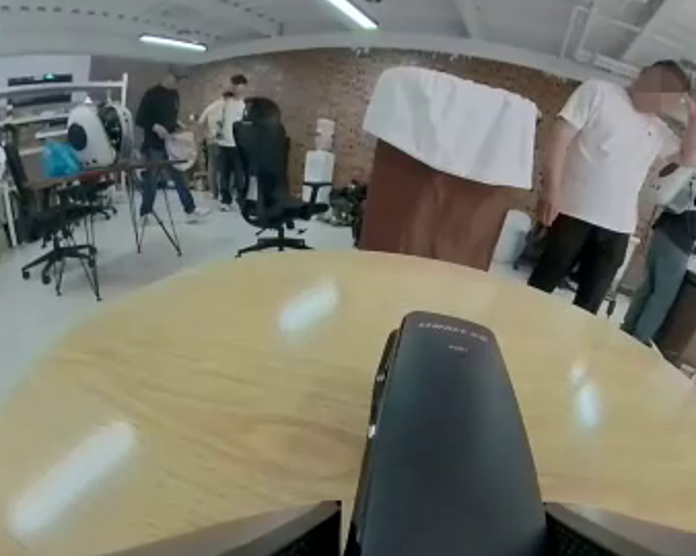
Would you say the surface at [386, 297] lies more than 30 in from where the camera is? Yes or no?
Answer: no
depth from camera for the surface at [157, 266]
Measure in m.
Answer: 2.439 m
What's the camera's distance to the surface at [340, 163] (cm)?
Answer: 460.4 cm
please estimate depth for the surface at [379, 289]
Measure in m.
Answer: 0.337 m
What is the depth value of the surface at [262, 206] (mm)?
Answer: 2182 mm
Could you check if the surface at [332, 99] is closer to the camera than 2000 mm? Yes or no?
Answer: no
